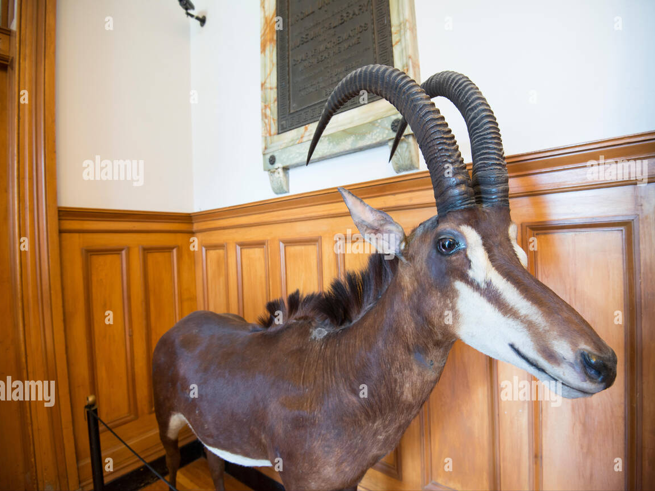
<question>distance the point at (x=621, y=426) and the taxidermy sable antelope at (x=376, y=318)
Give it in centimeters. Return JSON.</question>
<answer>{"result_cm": 87.9}</answer>
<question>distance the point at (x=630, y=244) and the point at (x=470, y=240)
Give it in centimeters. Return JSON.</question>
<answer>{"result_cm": 64.7}</answer>
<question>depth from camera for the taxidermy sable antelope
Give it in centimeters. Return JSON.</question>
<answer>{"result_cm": 98.8}</answer>
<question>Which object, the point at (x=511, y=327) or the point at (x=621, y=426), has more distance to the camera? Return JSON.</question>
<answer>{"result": "point at (x=621, y=426)"}</answer>
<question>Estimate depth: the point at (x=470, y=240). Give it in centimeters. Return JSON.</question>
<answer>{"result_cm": 84.2}</answer>
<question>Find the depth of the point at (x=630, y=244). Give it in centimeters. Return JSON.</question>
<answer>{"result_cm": 112.5}</answer>
